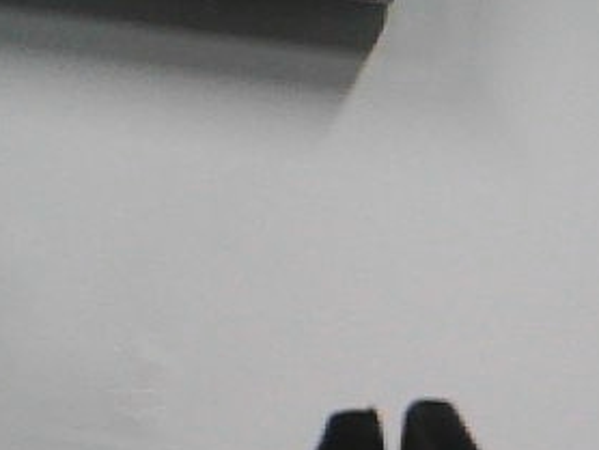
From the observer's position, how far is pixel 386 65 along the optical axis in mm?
551

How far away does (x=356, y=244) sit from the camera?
1.859 ft

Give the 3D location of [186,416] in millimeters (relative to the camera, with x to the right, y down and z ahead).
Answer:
(-61, 105, 591)

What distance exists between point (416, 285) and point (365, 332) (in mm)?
38

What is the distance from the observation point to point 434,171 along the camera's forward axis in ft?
1.82

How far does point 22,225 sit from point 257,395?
0.16m

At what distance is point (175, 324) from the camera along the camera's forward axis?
0.58 meters

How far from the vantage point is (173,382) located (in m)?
0.59

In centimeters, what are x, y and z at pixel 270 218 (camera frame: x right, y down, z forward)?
(-1.5, -0.4, 57.0)

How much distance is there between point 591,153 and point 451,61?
89mm

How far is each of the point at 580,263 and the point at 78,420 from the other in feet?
0.95

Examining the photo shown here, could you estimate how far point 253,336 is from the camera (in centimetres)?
58.0

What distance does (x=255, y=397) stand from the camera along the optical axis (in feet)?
1.92

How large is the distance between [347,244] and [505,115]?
4.28 inches

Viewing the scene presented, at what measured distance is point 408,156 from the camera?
0.56 m

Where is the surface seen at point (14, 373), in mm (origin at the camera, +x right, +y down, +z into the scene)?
(-156, 82, 604)

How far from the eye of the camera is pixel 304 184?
566mm

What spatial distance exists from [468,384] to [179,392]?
15.8 cm
